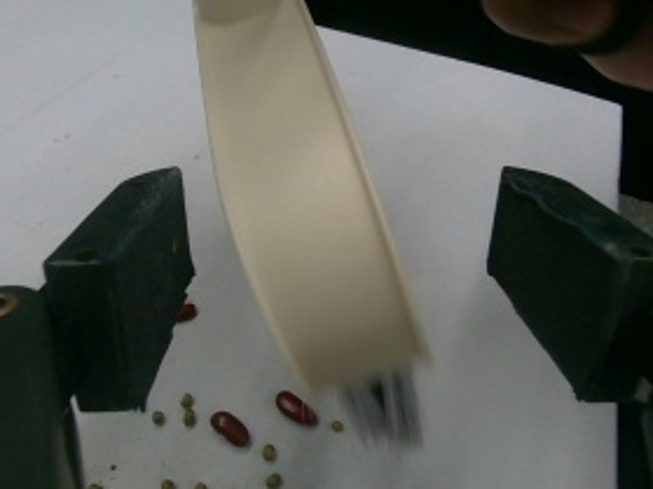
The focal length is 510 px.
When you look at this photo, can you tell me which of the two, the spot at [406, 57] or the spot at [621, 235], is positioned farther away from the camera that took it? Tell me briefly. My answer is the spot at [406, 57].
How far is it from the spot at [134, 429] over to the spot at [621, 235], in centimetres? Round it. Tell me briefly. Roughly 17 cm.
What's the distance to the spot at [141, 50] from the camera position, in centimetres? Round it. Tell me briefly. That's 38 cm.
